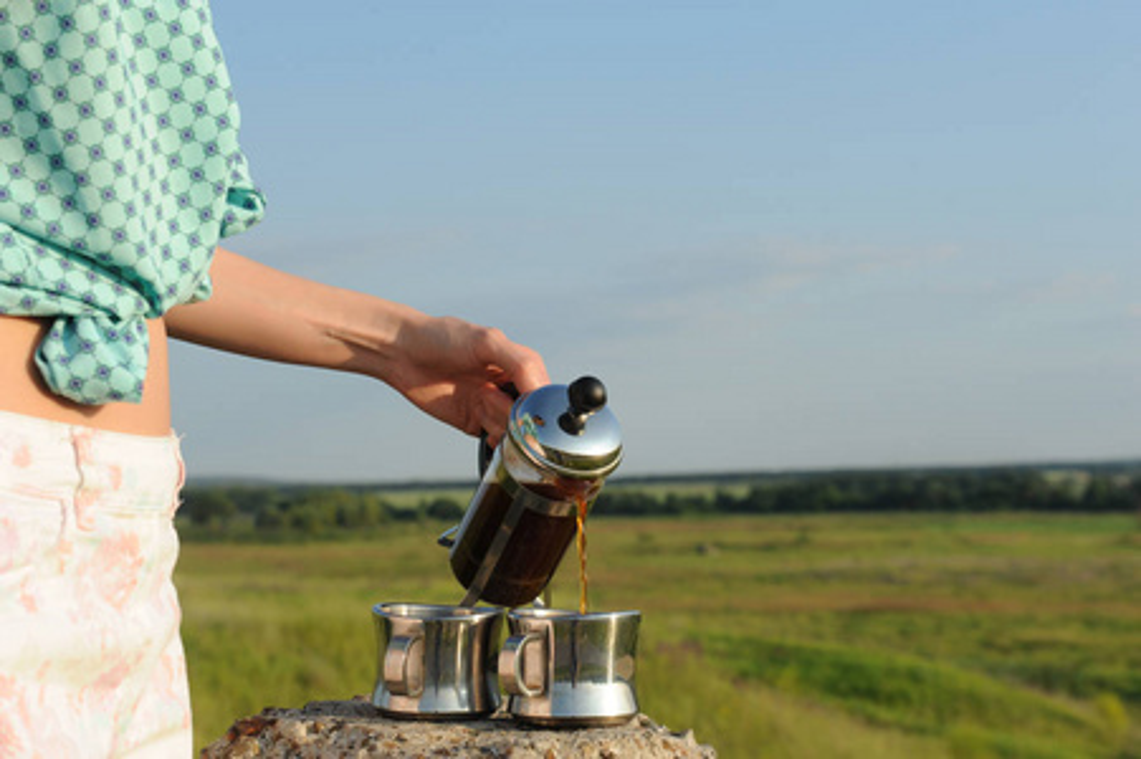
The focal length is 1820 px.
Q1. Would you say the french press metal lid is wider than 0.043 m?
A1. yes

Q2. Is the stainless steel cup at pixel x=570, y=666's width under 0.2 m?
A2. yes

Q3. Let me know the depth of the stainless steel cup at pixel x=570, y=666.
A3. around 1.26 m

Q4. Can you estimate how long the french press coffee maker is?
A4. around 0.19 m

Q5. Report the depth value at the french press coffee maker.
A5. around 1.31 m

